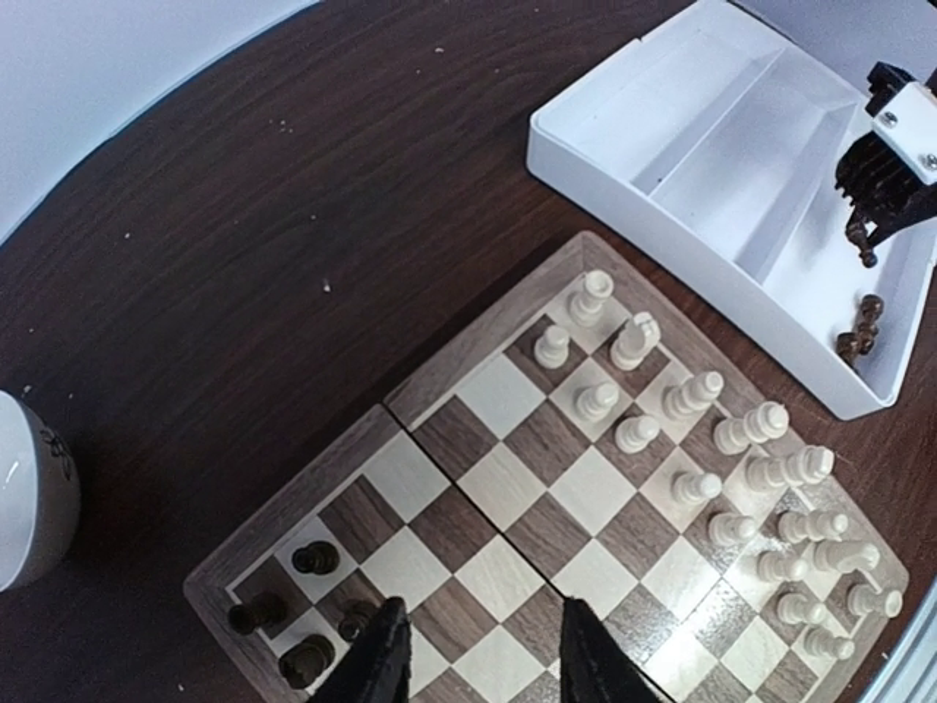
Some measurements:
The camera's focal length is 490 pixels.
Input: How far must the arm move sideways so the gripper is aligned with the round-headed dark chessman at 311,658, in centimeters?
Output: 7.2 centimeters to the left.
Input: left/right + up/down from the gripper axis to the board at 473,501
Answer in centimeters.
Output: 0.6 centimeters to the left / 5.6 centimeters down.
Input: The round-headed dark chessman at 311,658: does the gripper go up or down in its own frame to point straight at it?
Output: Down.
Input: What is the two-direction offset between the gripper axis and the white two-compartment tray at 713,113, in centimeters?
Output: 17.4 centimeters to the right / 13.3 centimeters up.
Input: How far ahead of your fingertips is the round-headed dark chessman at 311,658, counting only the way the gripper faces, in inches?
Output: 1.7 inches.
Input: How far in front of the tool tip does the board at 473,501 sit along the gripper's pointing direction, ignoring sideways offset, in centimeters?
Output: 10.7 centimeters.
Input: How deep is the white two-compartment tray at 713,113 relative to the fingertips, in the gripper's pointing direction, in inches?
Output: 12.1 inches.
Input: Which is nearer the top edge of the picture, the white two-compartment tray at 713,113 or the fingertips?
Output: The white two-compartment tray at 713,113.
